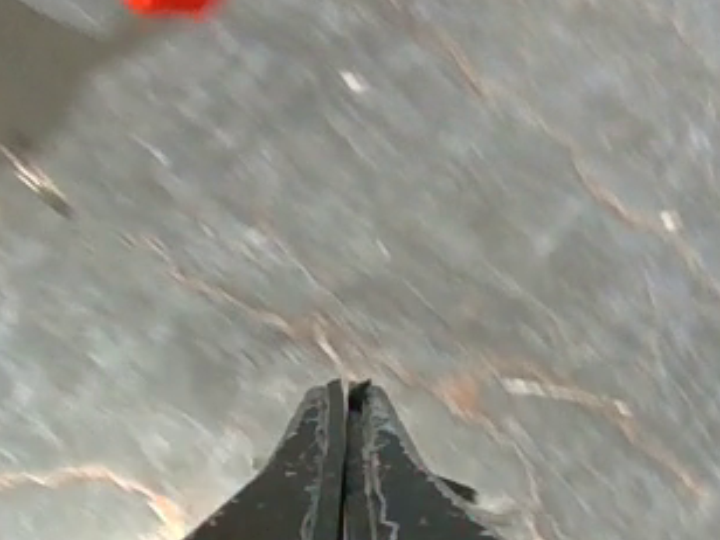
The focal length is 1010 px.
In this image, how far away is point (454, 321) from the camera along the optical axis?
0.28 meters

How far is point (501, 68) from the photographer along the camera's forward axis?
31.2 cm

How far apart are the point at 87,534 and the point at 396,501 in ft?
0.67

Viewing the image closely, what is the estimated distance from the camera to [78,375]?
29.6 centimetres

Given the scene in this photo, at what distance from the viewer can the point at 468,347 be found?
281mm

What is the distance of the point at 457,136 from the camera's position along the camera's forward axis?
0.31 meters

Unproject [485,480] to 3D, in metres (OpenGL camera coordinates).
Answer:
(0.033, -0.056, -0.267)

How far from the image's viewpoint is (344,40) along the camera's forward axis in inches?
12.76

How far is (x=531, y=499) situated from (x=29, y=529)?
139 mm

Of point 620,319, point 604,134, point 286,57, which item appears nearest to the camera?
point 620,319

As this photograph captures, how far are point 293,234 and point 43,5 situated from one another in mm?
128

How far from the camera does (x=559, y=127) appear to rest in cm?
30.2

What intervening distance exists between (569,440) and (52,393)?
0.486ft

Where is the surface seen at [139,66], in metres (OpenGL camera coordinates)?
(-0.072, 0.066, -0.332)

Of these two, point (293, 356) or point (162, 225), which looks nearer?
point (293, 356)

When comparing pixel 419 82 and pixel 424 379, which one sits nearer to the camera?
pixel 424 379

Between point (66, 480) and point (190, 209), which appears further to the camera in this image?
point (190, 209)

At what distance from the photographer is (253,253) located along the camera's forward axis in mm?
302

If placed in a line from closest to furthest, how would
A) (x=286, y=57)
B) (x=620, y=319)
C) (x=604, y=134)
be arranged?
(x=620, y=319) < (x=604, y=134) < (x=286, y=57)

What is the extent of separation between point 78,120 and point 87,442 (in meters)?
0.11

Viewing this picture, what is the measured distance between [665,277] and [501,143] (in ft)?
0.20

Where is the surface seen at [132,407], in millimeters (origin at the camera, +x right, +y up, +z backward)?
(-65, -40, -289)

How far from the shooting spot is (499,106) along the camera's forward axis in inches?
12.11
